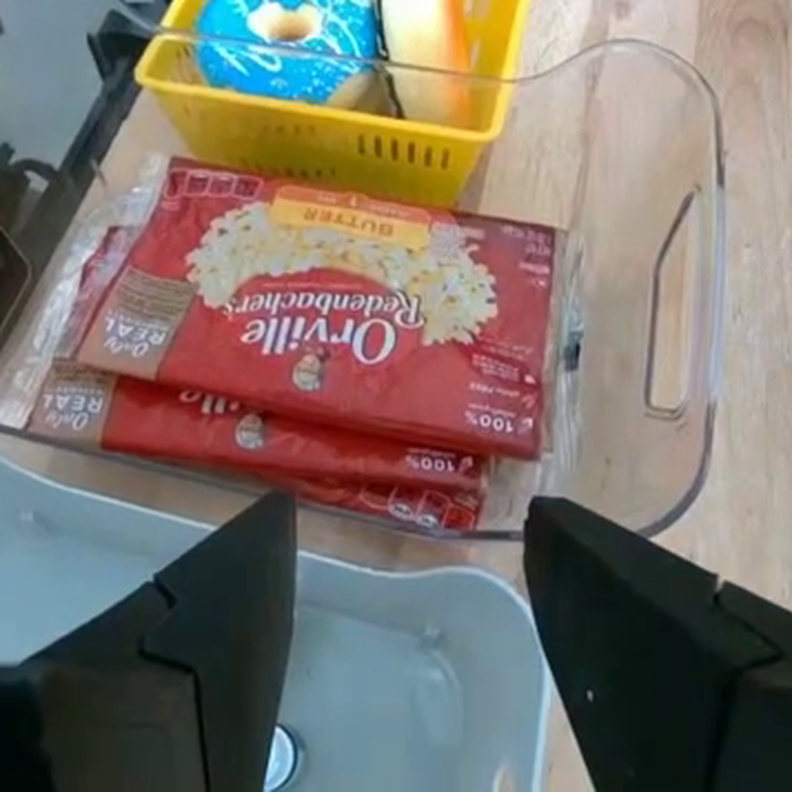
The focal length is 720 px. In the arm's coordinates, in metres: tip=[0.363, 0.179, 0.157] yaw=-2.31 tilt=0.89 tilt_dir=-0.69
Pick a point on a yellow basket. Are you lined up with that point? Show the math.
Yellow basket: pixel (396, 158)
Going straight down, the gripper lands at: (400, 678)
Gap right in the image ≈ 0.007 m
Gap up in the image ≈ 0.197 m
Image right, in the arm's axes = (cos(yaw), sin(yaw)) = (cos(-2.31), sin(-2.31)) = (-0.674, -0.739)
Image up, in the arm's axes = (-sin(yaw), cos(yaw)) = (0.739, -0.674)
Move = gap right × image right + gap up × image up = 0.007 × (-0.674, -0.739) + 0.197 × (0.739, -0.674) = (0.141, -0.138) m
New position = tip + move = (0.363, 0.179) + (0.141, -0.138) = (0.504, 0.041) m
Distance to move = √(0.141² + (-0.138)²) = 0.197 m
Lined up (within 0.02 m)? 0.197 ≥ 0.02, so no
